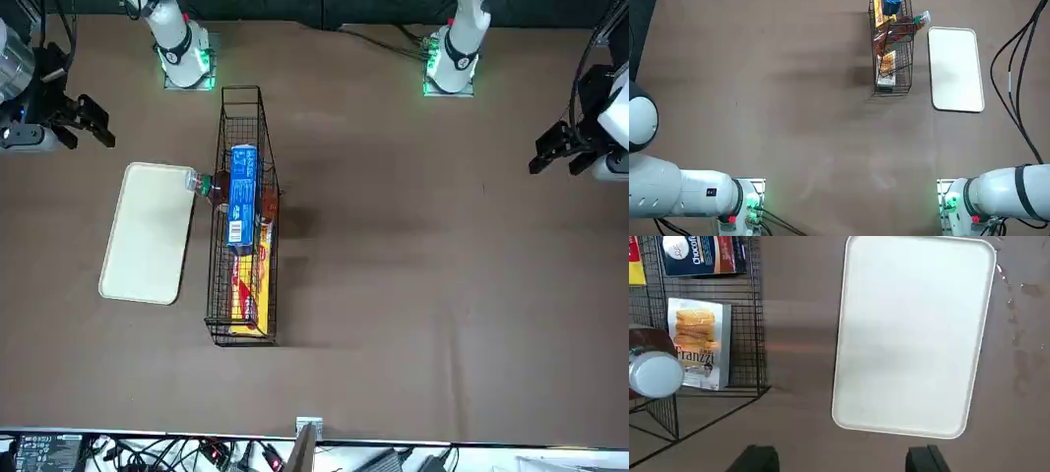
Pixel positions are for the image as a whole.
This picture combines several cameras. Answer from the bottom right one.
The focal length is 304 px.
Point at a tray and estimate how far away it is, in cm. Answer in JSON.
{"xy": [910, 332], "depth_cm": 56.7}
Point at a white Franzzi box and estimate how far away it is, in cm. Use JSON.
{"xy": [697, 344], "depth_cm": 53.2}
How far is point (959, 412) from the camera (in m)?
0.60
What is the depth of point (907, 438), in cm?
61.0
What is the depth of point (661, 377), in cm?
26.4
